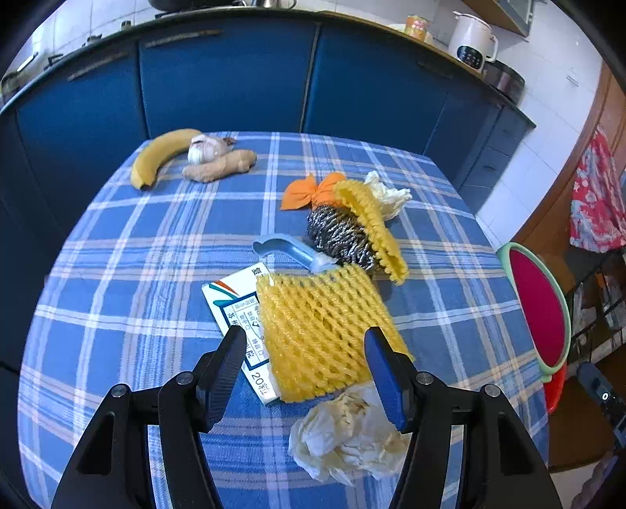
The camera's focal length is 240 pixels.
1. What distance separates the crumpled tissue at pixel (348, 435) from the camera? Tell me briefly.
Estimated at 9.5 cm.
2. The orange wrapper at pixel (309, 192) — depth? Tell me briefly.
Maybe 23.8 cm.
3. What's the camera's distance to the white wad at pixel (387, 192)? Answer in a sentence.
It's about 21.7 cm away.
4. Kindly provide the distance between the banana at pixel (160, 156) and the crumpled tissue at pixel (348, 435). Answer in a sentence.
My estimate is 35.7 cm.
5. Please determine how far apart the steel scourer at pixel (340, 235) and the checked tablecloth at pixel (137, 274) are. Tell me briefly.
roughly 17.7 cm
